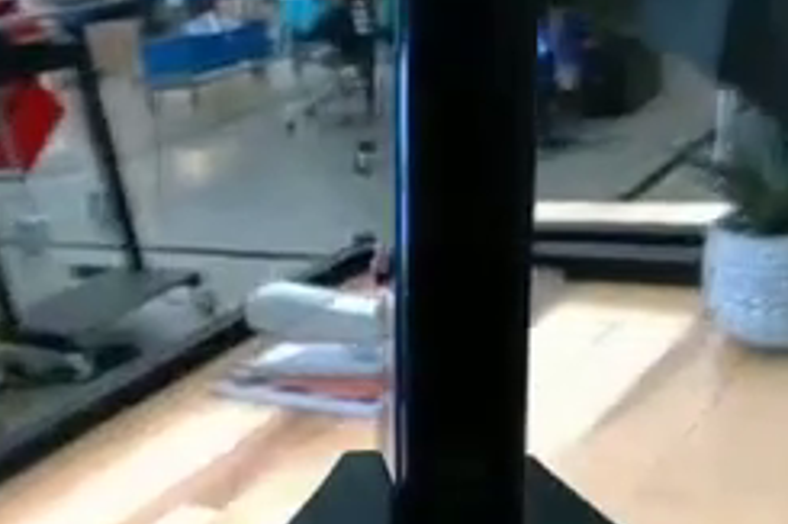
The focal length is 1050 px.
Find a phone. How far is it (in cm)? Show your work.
Position in the image: (464, 213)
Edges: (393, 241), (528, 243)
Apparent size = √((528 − 393)² + (243 − 241)²) = 135 px
Actual size ≈ 1.1 cm
Depth = focal length × actual size ÷ apparent size = 1050 × 1.1 ÷ 135 = 8.6 cm
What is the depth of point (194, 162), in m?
5.255
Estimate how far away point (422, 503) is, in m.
0.085
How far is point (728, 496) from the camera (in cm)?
46.6
